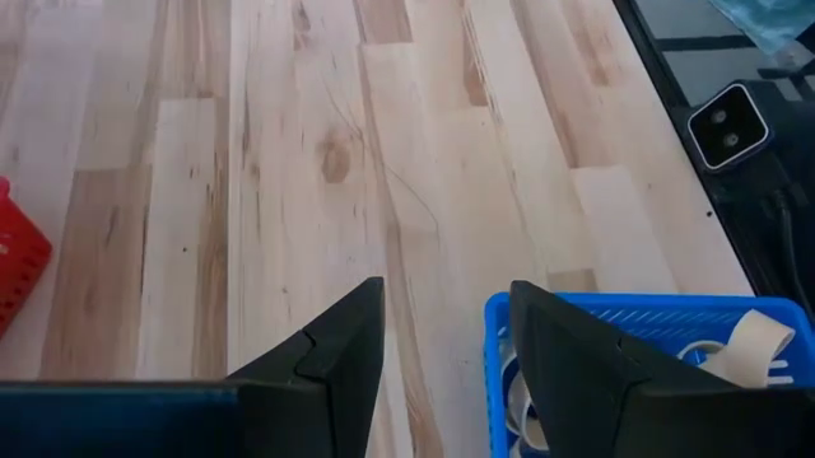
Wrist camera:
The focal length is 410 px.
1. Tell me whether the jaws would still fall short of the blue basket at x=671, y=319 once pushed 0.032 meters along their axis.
Yes
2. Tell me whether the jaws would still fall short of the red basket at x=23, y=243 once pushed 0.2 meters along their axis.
No
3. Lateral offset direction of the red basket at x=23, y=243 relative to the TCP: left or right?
left
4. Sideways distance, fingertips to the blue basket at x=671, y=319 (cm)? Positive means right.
+11.5
